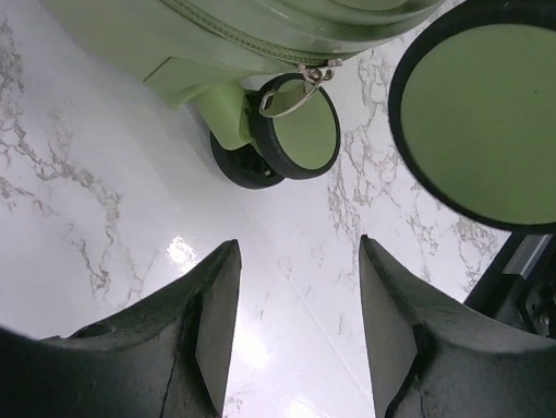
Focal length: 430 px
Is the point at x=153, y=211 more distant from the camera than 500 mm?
No
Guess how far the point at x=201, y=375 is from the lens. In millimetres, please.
About 94 mm.
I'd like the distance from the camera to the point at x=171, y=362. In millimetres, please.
Approximately 75 mm.
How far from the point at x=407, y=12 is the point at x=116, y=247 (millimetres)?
Approximately 169 mm.
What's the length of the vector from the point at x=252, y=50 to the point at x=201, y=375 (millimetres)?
Somewhere around 90 mm.
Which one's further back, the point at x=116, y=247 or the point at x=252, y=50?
Farther: the point at x=116, y=247
